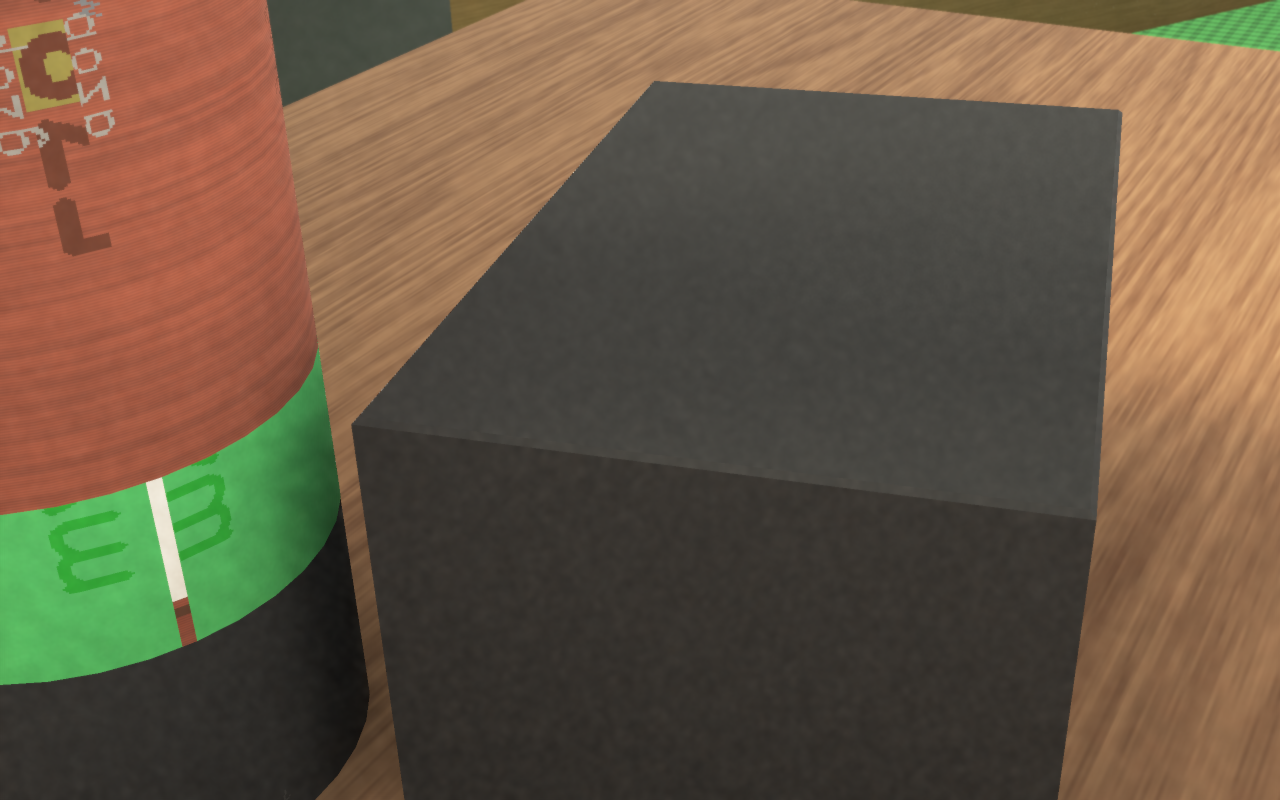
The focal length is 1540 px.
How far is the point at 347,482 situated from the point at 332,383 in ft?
0.146

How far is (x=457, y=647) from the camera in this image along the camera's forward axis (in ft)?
0.691

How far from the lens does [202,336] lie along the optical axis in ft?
0.646

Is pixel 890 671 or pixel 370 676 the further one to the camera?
pixel 370 676

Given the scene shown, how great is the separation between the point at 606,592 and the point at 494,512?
0.018 meters

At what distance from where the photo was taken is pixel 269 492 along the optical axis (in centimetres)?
21.5

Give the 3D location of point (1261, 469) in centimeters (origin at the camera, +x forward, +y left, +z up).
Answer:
(31.6, -12.7, -1.4)

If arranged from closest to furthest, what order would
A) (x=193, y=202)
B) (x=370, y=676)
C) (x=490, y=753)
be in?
(x=193, y=202) → (x=490, y=753) → (x=370, y=676)

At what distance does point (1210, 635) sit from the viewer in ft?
0.885

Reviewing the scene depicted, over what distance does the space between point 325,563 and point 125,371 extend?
5.3 cm

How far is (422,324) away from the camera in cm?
38.5

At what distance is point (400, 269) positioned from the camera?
0.414m

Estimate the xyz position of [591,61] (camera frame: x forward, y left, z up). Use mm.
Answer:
(569, 18, 125)

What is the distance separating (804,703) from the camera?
0.650 ft

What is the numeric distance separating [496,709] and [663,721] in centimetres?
2.4

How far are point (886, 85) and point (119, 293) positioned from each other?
1.283ft

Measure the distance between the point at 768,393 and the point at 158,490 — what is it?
0.080 metres

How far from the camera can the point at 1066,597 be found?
17.9 cm

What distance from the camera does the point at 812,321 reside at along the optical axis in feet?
0.710

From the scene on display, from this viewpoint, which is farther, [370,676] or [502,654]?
[370,676]

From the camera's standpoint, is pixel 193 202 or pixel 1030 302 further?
pixel 1030 302

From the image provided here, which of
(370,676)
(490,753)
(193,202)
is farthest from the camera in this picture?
(370,676)

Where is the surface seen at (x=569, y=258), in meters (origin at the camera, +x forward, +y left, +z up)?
(0.238, 0.011, 0.022)
